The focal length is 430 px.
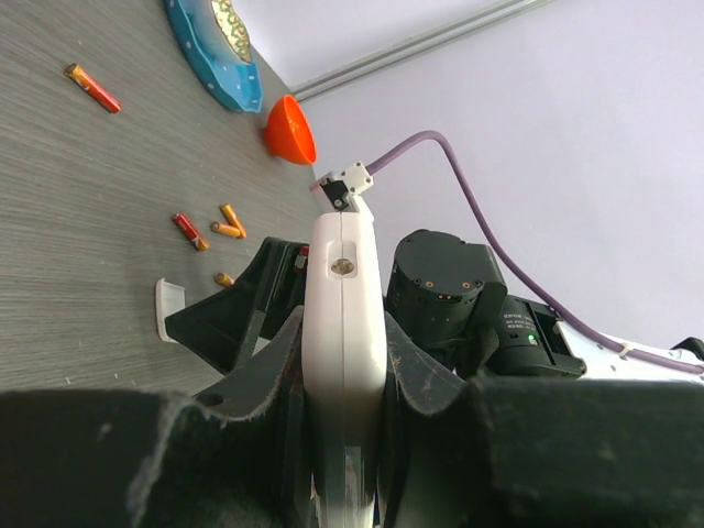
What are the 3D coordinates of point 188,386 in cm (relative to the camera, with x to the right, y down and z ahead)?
(-13.1, 9.6, 34.2)

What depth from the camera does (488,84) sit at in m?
0.893

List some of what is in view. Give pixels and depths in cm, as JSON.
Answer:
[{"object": "handset", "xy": [343, 319], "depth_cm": 8.6}]

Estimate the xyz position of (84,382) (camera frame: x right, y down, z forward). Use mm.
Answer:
(-160, 69, 255)

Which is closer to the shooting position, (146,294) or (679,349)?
(146,294)

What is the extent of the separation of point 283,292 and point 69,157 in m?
0.174

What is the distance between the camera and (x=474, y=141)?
88.1 centimetres

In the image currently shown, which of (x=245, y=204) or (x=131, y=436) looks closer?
(x=131, y=436)

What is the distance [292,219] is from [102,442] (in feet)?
2.212

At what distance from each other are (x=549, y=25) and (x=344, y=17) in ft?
1.396

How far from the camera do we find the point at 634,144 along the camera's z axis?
2.657 ft

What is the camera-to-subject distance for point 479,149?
34.49 inches

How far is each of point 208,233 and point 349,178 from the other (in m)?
0.193

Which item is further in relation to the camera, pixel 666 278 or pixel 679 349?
pixel 666 278

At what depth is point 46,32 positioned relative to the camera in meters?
0.309

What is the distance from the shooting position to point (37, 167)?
268 mm

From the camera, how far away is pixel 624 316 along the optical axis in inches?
30.39

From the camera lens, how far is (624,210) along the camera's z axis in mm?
797
